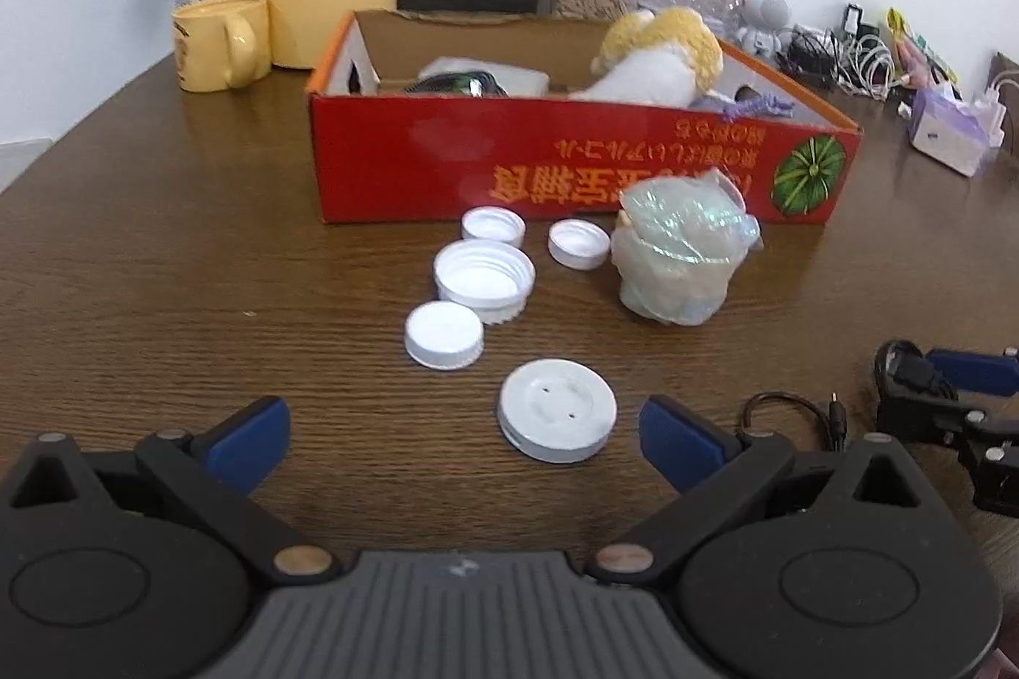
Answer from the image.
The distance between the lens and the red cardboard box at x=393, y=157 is 10.2 in.
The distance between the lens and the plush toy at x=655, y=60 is 12.1 in.
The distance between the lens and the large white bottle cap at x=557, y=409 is 7.1 in.
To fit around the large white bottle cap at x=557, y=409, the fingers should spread 1.6 in.
